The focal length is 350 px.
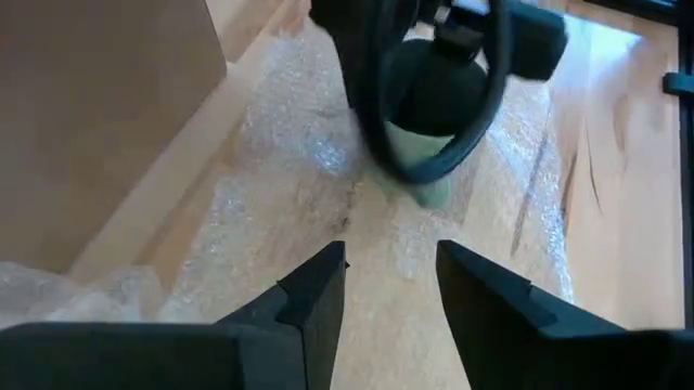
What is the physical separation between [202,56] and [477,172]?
0.265 meters

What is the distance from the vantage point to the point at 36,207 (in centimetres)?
21.9

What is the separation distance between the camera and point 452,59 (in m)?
0.217

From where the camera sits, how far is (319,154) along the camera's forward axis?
316mm

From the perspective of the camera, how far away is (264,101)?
0.336 m

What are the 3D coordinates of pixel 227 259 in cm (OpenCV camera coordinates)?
(-9.8, 4.8, 27.9)

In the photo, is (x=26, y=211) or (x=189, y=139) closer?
(x=26, y=211)

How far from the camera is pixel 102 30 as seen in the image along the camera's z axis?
210 millimetres

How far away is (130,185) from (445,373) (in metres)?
0.288

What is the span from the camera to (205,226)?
0.288 metres

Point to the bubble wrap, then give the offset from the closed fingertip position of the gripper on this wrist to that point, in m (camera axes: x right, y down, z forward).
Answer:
(293, 163), offset (-0.060, -0.051, 0.202)

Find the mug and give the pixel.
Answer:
(421, 146)

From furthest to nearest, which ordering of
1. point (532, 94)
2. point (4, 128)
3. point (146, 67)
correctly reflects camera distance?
point (532, 94) > point (146, 67) > point (4, 128)

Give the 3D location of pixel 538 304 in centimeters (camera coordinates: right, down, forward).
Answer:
(3.5, 2.0, 6.5)

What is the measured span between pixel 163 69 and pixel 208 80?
0.060m

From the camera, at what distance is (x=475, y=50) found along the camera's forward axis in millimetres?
208

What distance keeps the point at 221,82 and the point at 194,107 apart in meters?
0.038

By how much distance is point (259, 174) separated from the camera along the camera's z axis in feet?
1.006
